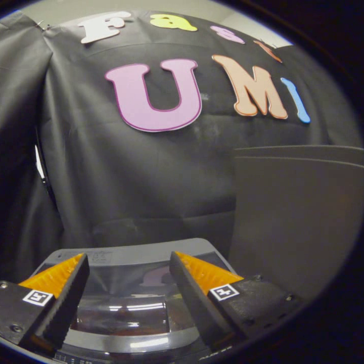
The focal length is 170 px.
> Is point (238, 88) further back in the scene than point (53, 230)?
A) Yes
B) No
A
> Estimate the camera's range to the black cloth wall near (116, 176).
A) 26.5 centimeters
B) 47.9 centimeters
C) 86.7 centimeters
B
> what depth is point (9, 277) at
A) 14.8 centimeters
B) 26.1 centimeters
C) 46.2 centimeters
A
> Which of these two is further from the camera: point (183, 79), point (152, 230)?
A) point (183, 79)
B) point (152, 230)
B
> what is distance of point (165, 195) to the camera
A) 52.2 centimeters
B) 81.5 centimeters
A
